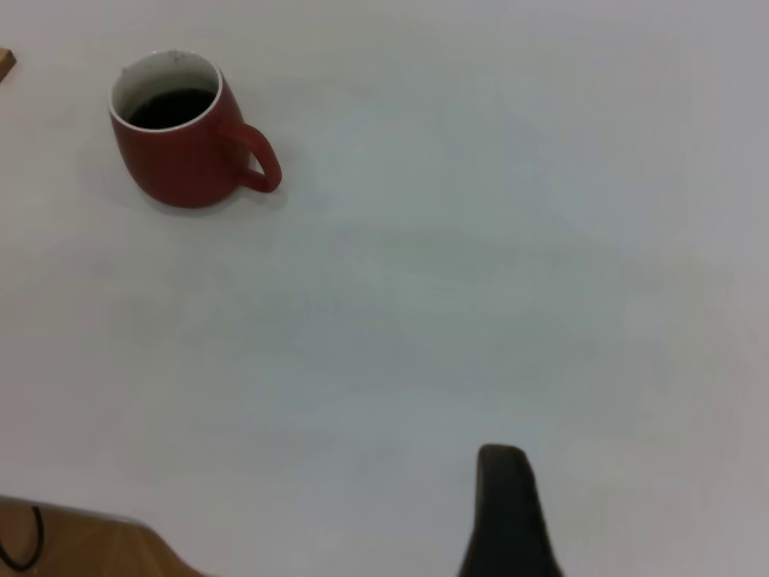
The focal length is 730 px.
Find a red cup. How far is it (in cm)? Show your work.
Position in the image: (180, 156)
Endpoints: (131, 175), (237, 103)
Size in the image = sqrt((237 - 131)^2 + (175 - 103)^2) = 128 px
Real size: about 9.7 cm
Depth = focal length * real size / size in the image = 730 * 9.7 / 128 = 55.3 cm
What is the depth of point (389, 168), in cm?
59.8
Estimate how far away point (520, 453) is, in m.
0.483
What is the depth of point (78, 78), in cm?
64.2
